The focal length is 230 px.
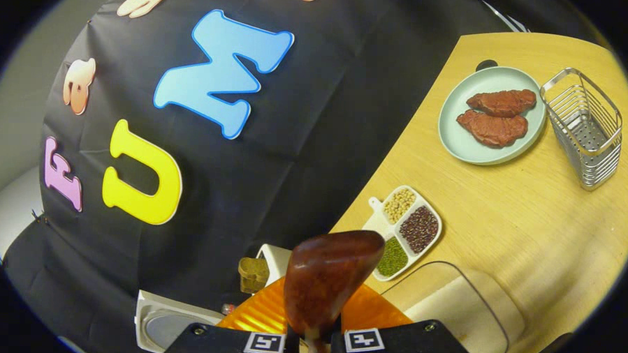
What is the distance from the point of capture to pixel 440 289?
0.758 ft

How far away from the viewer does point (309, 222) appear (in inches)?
25.06

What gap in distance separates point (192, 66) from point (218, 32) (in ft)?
0.424

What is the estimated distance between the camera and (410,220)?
0.352 m

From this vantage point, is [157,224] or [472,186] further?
[157,224]

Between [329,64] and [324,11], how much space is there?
0.190 meters

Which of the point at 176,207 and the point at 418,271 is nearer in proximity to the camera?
the point at 418,271

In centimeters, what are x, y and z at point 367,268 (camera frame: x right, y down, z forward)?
(1.7, 3.3, 6.5)

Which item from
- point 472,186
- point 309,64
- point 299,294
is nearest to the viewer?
point 299,294

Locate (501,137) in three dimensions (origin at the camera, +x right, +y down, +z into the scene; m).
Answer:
(0.273, -0.065, 0.238)

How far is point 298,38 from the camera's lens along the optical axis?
1.565ft

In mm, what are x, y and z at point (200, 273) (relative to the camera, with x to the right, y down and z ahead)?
(-396, 388, 653)

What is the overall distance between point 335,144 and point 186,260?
2.114 feet

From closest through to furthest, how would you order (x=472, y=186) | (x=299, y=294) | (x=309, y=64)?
(x=299, y=294), (x=472, y=186), (x=309, y=64)

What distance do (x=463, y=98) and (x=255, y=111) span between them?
47.2 centimetres

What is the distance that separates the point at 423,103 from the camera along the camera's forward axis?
19.40 inches

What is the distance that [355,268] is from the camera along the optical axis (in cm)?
6.4

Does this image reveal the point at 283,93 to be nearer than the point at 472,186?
No

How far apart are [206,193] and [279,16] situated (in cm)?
58.9

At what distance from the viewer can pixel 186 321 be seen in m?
0.289

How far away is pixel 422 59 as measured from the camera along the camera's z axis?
1.650 feet

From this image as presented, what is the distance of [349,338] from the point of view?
0.062 m

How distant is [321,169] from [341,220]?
16.2 cm
